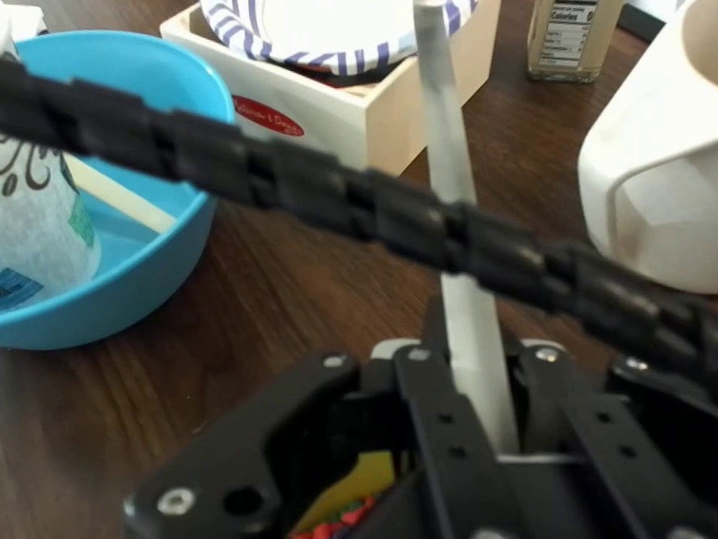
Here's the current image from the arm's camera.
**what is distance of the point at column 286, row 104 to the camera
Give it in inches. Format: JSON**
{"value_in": 10.9}

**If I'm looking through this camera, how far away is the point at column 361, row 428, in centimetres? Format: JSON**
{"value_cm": 12.1}

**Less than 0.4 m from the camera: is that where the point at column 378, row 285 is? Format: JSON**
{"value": true}

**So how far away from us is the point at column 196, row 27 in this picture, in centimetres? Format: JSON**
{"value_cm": 30.1}

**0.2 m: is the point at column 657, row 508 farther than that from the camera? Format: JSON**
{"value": false}

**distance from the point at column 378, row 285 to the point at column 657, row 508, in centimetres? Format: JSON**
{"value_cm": 19.6}

